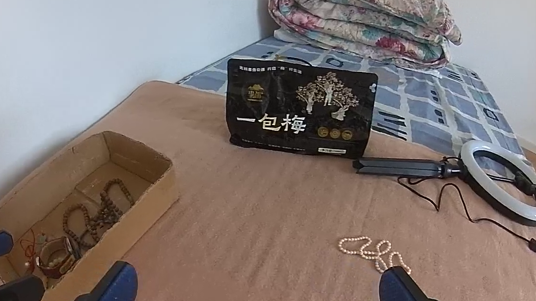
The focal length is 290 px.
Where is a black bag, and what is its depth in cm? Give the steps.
Position in the image: (281, 104)
Opposite edges: (226, 99), (372, 117)
Size in pixels = √((372 - 226)² + (117 - 99)²) = 147 px
Actual size ≈ 23.5 cm
Distance = focal length · actual size / size in pixels = 290 · 23.5 / 147 = 46.4 cm
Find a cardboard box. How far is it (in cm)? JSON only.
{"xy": [77, 175], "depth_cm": 39.9}
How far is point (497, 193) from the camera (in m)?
0.38
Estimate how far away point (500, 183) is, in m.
0.44
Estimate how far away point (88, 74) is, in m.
0.51
